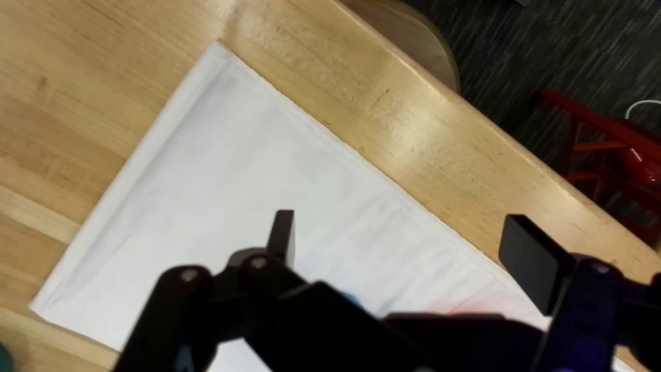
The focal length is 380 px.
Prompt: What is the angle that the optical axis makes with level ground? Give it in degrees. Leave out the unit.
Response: 65

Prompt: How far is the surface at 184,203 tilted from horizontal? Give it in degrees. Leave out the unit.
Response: 1

